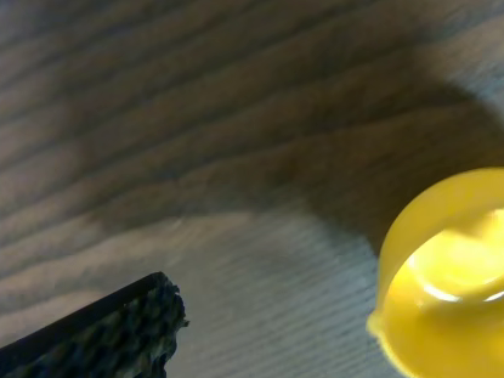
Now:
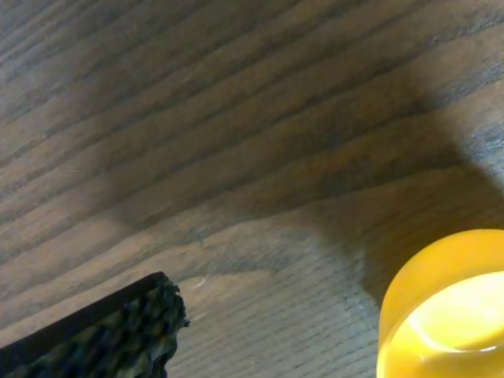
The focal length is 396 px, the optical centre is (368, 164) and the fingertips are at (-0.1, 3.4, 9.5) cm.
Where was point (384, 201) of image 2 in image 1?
[380, 139]
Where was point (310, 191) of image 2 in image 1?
[299, 125]
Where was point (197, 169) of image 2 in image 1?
[174, 97]
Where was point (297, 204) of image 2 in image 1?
[285, 139]
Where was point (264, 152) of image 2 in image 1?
[249, 80]
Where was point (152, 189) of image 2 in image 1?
[118, 118]
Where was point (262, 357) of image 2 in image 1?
[241, 307]
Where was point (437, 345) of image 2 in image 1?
[437, 293]
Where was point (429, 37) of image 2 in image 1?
out of view
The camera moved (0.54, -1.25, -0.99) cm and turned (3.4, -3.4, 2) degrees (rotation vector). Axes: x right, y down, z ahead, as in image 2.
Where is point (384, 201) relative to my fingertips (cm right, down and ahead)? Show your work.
In image 1: (380, 139)
Lens distortion: small
Corrected for the turn = (380, 139) rotated by (-3.4, 3.4, -2) degrees = (403, 162)
Shift in y = 162 − 201 = -39 px
Pixels from centre = 162 − 164 = -2 px
Depth = (focal length × move down − pixels from centre × move ahead) ÷ shift = (396 × (-1.25) − (-2) × (-0.99)) ÷ (-39) = (-495 − 1.98) ÷ (-39) = -496.98 ÷ (-39) = 12.7 cm
Right of the camera = (x − centre x) × depth ÷ focal length = (384 − 368) × 12.7 ÷ 396 = 0.5 cm
Down from the camera = (y − centre y) × depth ÷ focal length = (201 − 164) × 12.7 ÷ 396 = 1.2 cm
From the fingertips = (right, down, depth) − fingertips = (0.5, 1.2, 12.7) − (-0.1, 3.4, 9.5) = (0.6, -2.2, 3.2) cm
Is that point where the fingertips would close? no
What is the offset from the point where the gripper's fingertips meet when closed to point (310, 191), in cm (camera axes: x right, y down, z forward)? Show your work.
In image 1: (299, 125)
Lens distortion: small
Corrected for the turn = (299, 125) rotated by (-3.4, 3.4, -2) degrees = (322, 151)
Shift in y = 151 − 191 = -40 px
Pixels from centre = 151 − 164 = -13 px
Depth = (focal length × move down − pixels from centre × move ahead) ÷ shift = (396 × (-1.25) − (-13) × (-0.99)) ÷ (-40) = (-495 − 12.87) ÷ (-40) = -507.87 ÷ (-40) = 12.7 cm
Right of the camera = (x − centre x) × depth ÷ focal length = (310 − 368) × 12.7 ÷ 396 = -1.9 cm
Down from the camera = (y − centre y) × depth ÷ focal length = (191 − 164) × 12.7 ÷ 396 = 0.9 cm
From the fingertips = (right, down, depth) − fingertips = (-1.9, 0.9, 12.7) − (-0.1, 3.4, 9.5) = (-1.8, -2.5, 3.2) cm
Is that point where the fingertips would close? no
